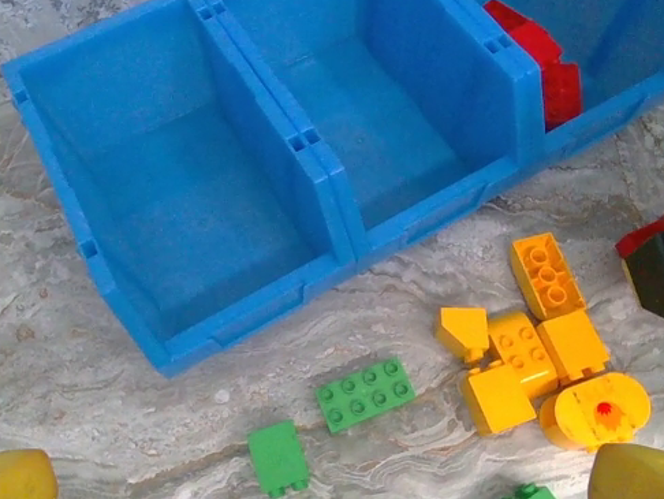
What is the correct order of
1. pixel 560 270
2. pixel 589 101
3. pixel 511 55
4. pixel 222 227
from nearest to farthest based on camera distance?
pixel 511 55
pixel 560 270
pixel 222 227
pixel 589 101

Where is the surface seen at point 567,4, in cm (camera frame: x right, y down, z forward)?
(20.8, -21.6, 48.9)

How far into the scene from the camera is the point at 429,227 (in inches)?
15.90

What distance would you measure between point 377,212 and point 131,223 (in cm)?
20.4

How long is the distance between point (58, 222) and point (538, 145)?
390 millimetres

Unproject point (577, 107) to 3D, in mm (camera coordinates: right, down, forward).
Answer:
(207, -119, 464)

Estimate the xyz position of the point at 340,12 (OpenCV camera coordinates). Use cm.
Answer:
(0.8, -21.3, 49.5)

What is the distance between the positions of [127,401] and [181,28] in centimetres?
28.6

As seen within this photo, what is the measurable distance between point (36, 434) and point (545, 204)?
1.422 feet

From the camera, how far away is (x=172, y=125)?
48.1cm

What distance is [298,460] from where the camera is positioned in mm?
335

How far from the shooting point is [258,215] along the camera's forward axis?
0.44 meters

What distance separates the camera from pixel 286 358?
1.299 feet

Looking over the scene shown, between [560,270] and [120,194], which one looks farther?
[120,194]

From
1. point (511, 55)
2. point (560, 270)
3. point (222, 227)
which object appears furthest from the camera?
point (222, 227)

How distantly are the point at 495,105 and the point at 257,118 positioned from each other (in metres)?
0.17

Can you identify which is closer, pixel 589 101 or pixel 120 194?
pixel 120 194

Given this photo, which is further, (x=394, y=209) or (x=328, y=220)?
(x=394, y=209)

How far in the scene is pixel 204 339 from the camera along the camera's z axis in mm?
346

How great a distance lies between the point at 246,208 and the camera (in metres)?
0.45

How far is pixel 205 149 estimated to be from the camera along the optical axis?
47.1 cm

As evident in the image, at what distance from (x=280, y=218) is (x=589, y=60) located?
0.31 meters

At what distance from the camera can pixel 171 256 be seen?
1.406 feet
